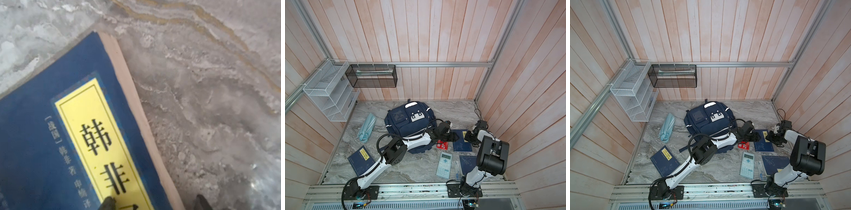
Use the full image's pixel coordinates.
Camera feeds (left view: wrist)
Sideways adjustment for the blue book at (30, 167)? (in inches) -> It comes to 2.7 in left.
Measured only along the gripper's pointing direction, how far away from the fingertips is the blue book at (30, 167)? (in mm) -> Estimated 18 mm.
